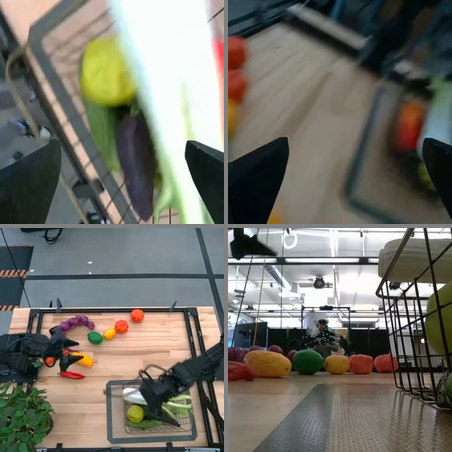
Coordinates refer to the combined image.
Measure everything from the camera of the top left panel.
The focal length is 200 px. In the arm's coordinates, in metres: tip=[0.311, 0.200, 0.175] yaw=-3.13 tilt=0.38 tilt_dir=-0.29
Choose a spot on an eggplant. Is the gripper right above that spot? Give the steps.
Eggplant: pixel (135, 162)
Going straight down, the gripper lands at: (164, 96)
Gap right in the image ~ -0.013 m
Gap up in the image ~ -0.048 m
Image right, in the arm's axes = (cos(yaw), sin(yaw)) = (cos(-3.13), sin(-3.13)) = (-1.000, -0.012)
Image up, in the arm's axes = (-sin(yaw), cos(yaw)) = (0.012, -1.000)
Move = gap right * image right + gap up * image up = -0.013 * (-1.000, -0.012) + (-0.048) * (0.012, -1.000) = (0.012, 0.048) m
Target = tip + move = (0.311, 0.200) + (0.012, 0.048) = (0.323, 0.248) m
Length of the move = sqrt(0.012**2 + 0.048**2) = 0.049 m
Lined up (within 0.02 m)? 0.049 >= 0.02, so no
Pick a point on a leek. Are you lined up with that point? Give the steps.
Leek: pixel (171, 81)
Going straight down, the gripper lands at: (164, 96)
Gap right in the image ~ 0.017 m
Gap up in the image ~ 0.034 m
Image right, in the arm's axes = (cos(yaw), sin(yaw)) = (cos(-3.13), sin(-3.13)) = (-1.000, -0.012)
Image up, in the arm's axes = (-sin(yaw), cos(yaw)) = (0.012, -1.000)
Move = gap right * image right + gap up * image up = 0.017 * (-1.000, -0.012) + 0.034 * (0.012, -1.000) = (-0.017, -0.034) m
Target = tip + move = (0.311, 0.200) + (-0.017, -0.034) = (0.294, 0.166) m
Length of the move = sqrt((-0.017)**2 + (-0.034)**2) = 0.038 m
Lined up (within 0.02 m)? 0.038 >= 0.02, so no
